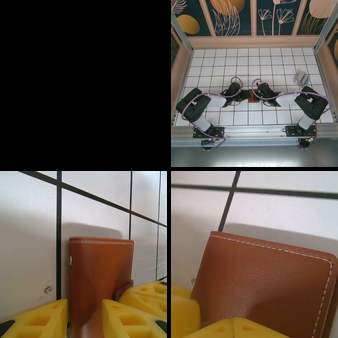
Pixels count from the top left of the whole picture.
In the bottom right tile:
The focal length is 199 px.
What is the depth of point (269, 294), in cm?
9.5
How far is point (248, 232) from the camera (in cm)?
12.7
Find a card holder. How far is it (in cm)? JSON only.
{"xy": [270, 281], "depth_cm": 9.6}
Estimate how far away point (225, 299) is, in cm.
10.6
